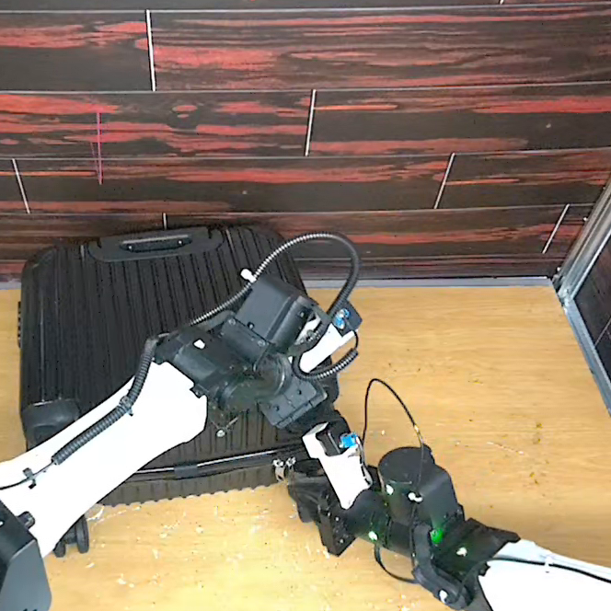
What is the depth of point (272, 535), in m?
0.922
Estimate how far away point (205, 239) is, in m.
1.013
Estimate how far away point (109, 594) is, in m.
0.887
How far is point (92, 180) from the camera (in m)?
1.068
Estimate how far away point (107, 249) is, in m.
0.995
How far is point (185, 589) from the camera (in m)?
0.884
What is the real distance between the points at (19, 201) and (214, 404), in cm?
68.4
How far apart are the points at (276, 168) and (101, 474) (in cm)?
68.2
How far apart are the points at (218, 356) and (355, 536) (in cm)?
32.6
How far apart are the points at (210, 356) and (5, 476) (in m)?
0.196
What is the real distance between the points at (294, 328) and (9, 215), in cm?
67.5
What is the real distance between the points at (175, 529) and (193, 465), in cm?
14.1
